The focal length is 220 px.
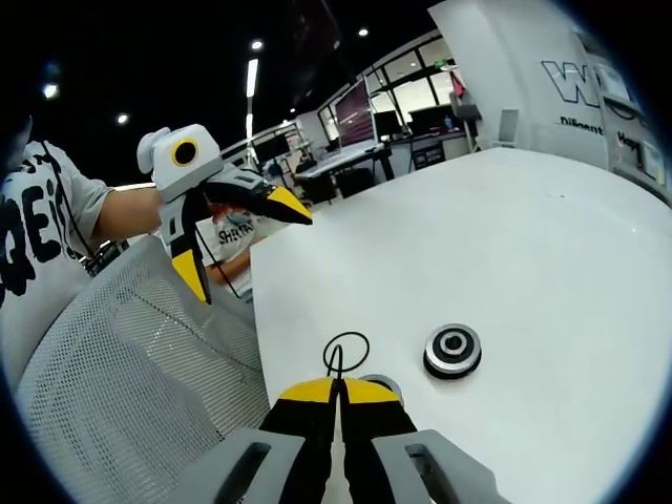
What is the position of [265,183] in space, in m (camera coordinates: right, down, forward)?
(-0.073, -0.084, 0.203)

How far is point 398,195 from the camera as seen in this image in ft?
1.628

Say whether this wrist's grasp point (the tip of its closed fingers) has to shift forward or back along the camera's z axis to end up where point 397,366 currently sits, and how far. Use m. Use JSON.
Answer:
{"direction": "forward", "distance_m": 0.034}

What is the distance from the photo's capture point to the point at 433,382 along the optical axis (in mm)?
136

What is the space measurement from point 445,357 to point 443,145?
2.366 metres

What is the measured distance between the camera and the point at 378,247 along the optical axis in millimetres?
325

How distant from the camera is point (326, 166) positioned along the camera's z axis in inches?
24.28

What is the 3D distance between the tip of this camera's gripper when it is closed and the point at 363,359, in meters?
0.056

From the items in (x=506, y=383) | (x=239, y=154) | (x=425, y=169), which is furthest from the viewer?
(x=239, y=154)

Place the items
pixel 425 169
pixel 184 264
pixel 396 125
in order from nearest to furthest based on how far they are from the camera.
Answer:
pixel 184 264, pixel 425 169, pixel 396 125

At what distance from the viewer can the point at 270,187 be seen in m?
0.199

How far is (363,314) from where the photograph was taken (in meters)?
0.222

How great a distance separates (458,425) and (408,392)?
47 mm

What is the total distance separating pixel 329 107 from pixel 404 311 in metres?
5.783

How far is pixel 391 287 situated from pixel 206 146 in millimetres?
250

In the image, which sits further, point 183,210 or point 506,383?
point 183,210

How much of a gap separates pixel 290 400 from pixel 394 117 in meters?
2.988

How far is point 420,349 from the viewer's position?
0.165m

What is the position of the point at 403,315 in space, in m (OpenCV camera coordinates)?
(0.062, 0.046, 0.202)

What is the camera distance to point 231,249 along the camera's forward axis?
32.85 inches

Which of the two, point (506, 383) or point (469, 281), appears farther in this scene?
point (469, 281)

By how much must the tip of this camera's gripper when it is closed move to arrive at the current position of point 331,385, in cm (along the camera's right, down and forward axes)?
(-0.7, -0.8, -3.5)

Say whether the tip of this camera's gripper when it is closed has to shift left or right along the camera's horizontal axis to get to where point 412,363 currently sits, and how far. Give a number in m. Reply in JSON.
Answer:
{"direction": "right", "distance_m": 0.054}

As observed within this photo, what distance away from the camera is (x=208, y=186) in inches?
7.84

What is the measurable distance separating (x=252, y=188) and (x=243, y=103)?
4.369m

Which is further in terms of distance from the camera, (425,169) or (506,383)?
(425,169)

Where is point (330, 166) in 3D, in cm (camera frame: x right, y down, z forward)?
(-2.4, -29.3, 60.3)
